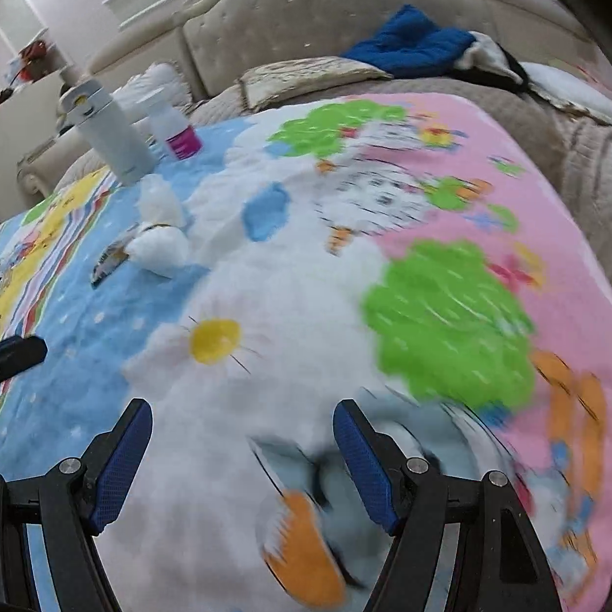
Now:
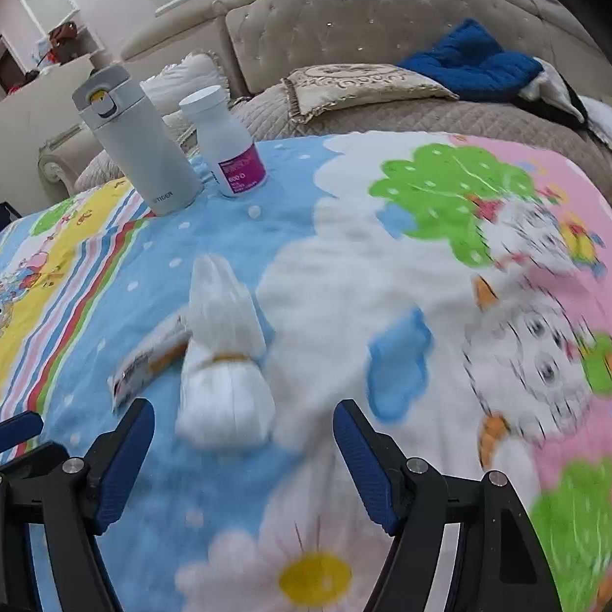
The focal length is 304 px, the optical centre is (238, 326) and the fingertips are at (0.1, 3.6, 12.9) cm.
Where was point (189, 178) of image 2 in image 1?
[149, 157]
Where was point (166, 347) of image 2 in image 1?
[127, 238]
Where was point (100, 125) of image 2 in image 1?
[83, 121]
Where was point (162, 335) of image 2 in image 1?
[125, 232]
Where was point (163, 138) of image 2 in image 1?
[129, 130]
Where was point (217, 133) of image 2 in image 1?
[166, 119]
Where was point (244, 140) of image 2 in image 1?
[184, 123]
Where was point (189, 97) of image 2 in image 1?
[145, 96]
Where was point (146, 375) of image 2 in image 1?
[114, 260]
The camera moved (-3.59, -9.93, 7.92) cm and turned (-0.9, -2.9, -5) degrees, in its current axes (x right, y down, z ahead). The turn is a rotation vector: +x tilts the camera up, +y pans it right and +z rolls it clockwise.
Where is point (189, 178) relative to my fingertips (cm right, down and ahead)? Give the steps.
Match in image 1: (149, 157)
Lens distortion: too large to triangulate
Estimated depth ~ 28.3 cm
Right of the camera ~ -4.9 cm
Down from the camera ~ -15.3 cm
Offset = (right, down, depth) - fingertips = (-4.9, -15.3, 28.3) - (0.1, 3.6, 12.9) = (-5.0, -18.9, 15.4) cm
Between the fingers? no
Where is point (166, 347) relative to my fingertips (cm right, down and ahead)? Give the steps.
Match in image 1: (127, 238)
Lens distortion: too large to triangulate
Estimated depth ~ 16.7 cm
Right of the camera = (x - centre x) * depth / focal length = (166 - 238) * 16.7 / 304 = -4.0 cm
Down from the camera = (y - centre y) * depth / focal length = (347 - 326) * 16.7 / 304 = 1.2 cm
Offset = (right, down, depth) - fingertips = (-4.0, 1.2, 16.7) - (0.1, 3.6, 12.9) = (-4.1, -2.4, 3.8) cm
Between the fingers? no
